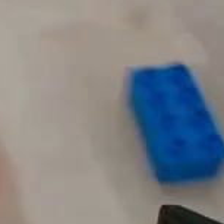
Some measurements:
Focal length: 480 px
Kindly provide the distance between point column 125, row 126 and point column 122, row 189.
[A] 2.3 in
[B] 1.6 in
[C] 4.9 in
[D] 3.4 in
B
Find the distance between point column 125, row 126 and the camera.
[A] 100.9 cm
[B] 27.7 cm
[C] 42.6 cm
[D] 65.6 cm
B
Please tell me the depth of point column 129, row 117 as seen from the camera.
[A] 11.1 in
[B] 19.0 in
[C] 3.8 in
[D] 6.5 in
A
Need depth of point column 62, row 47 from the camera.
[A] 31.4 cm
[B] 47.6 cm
A
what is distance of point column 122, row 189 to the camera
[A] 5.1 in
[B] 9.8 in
B
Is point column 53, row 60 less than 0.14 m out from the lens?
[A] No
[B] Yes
A
